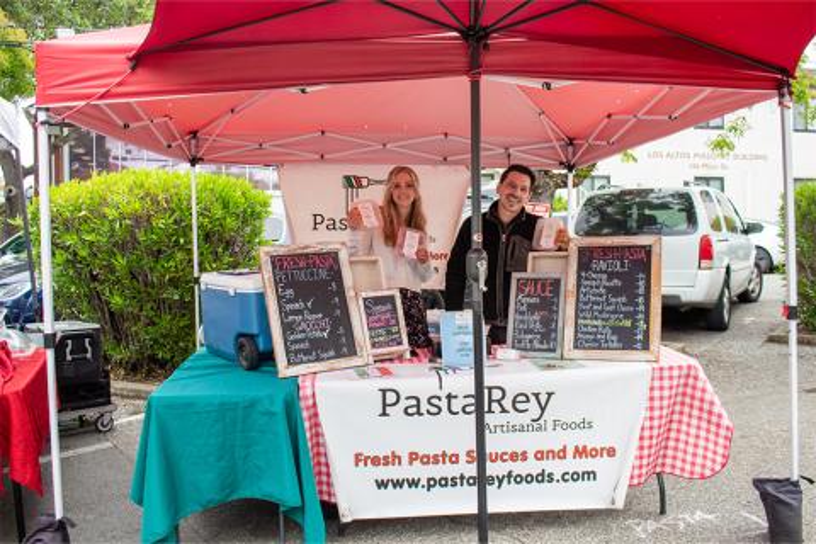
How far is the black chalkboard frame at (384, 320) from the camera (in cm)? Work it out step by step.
Endpoints: (378, 290), (390, 359)
Real span ≈ 34.2 cm
Apparent span = √((390 - 378)² + (359 - 290)²) = 70 px
Focal length ≈ 770 px
Depth = focal length × real span / apparent span = 770 × 34.2 / 70 = 376.2 cm
